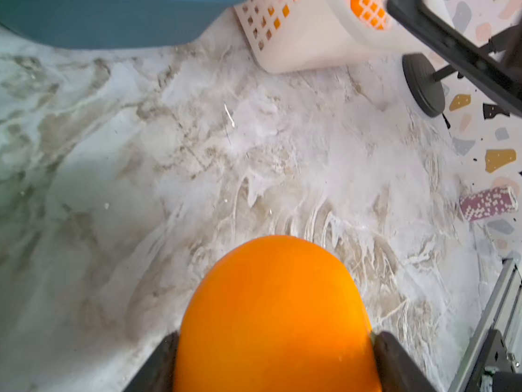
**Which sideways direction is toward the white basket at <302, 27> for the gripper, left or right?**
Right

**The gripper should steer clear of the white basket at <302, 27>. Does that mean moving down or up in the image?**
Down

**Image-space vertical direction needed to move the white basket at <302, 27> onto the orange at <274, 374>: up or down?**
Down

